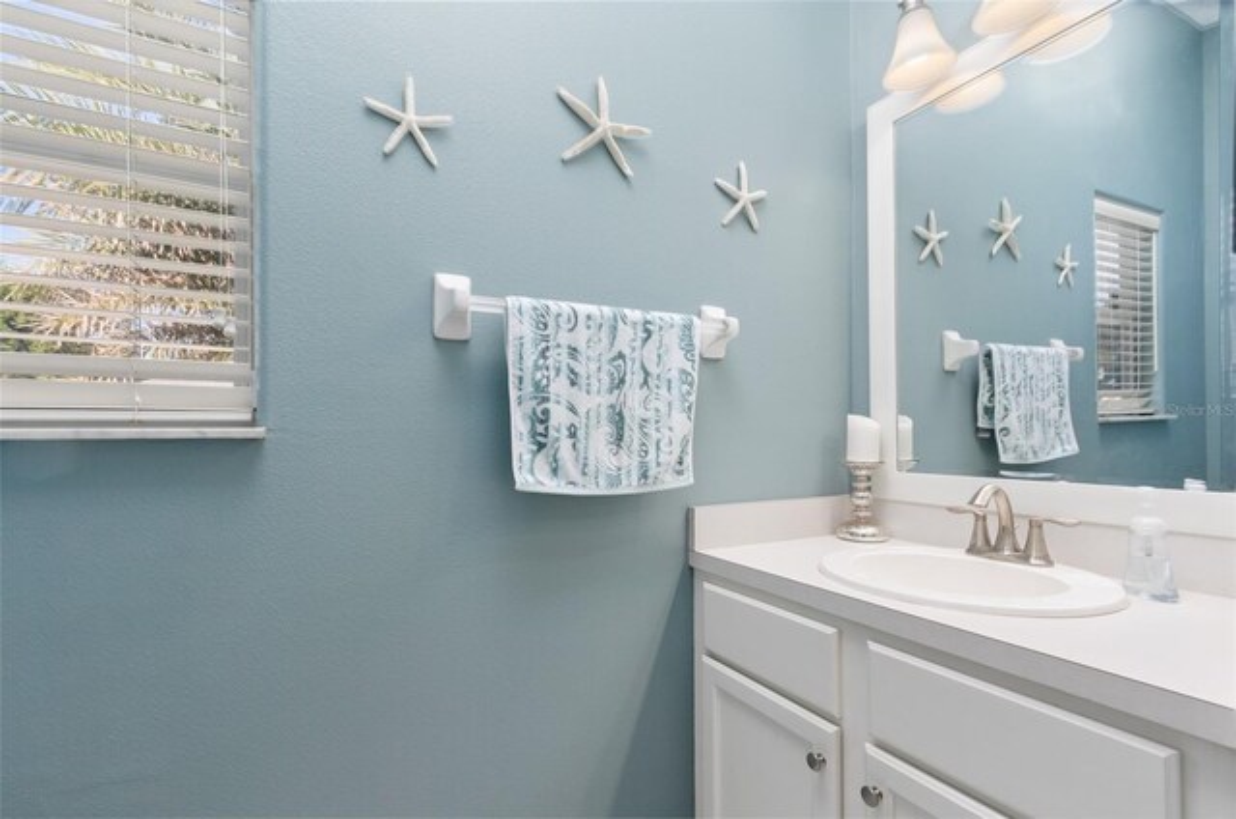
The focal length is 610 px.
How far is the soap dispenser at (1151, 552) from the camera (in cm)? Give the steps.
Edge pixels: (1141, 487), (1161, 601)
Physical size ~ 18.0 cm
Size in the image = sqrt((1161 - 1141)**2 + (601 - 487)**2) = 116 px
Distance from the camera = focal length * physical size / size in the image = 610 * 18.0 / 116 = 94.7 cm
